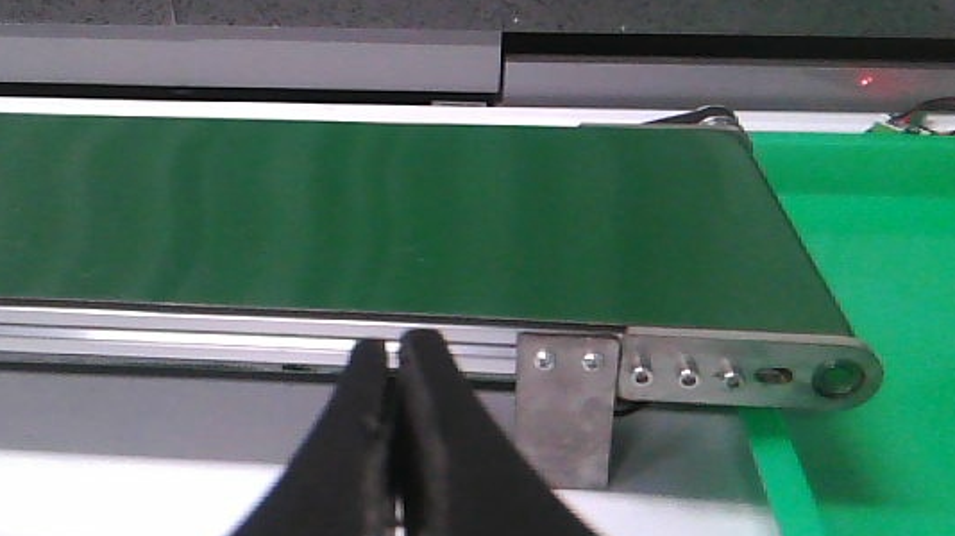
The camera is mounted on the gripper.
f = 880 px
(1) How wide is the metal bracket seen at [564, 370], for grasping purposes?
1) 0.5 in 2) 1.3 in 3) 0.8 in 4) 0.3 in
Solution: 2
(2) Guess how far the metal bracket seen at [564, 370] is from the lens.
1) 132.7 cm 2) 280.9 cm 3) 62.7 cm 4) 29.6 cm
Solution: 4
